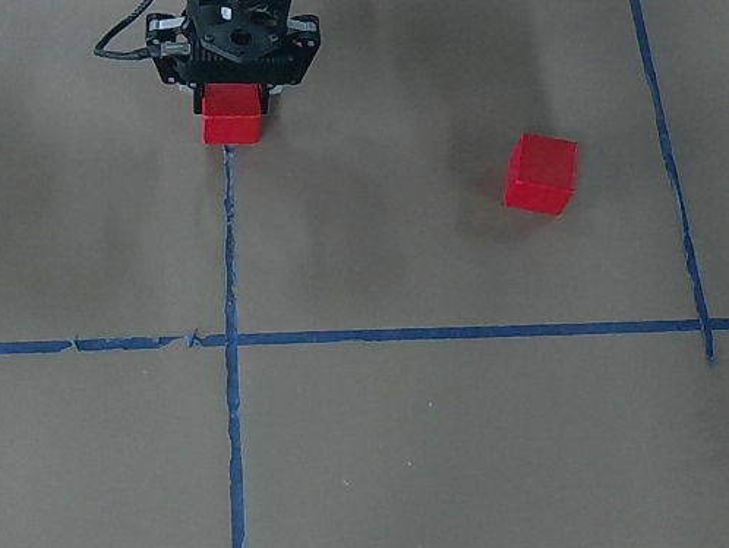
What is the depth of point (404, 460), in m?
0.799
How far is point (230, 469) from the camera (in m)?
0.791
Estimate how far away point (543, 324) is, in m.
0.853
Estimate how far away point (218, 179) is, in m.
0.891
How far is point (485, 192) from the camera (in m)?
0.901
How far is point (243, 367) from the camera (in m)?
0.825
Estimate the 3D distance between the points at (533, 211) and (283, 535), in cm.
34.9
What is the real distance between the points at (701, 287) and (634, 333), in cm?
8.0
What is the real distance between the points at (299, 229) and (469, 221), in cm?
15.0
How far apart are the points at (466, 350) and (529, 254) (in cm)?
10.7
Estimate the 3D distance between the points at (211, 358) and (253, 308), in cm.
5.6
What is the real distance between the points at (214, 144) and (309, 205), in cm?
10.2
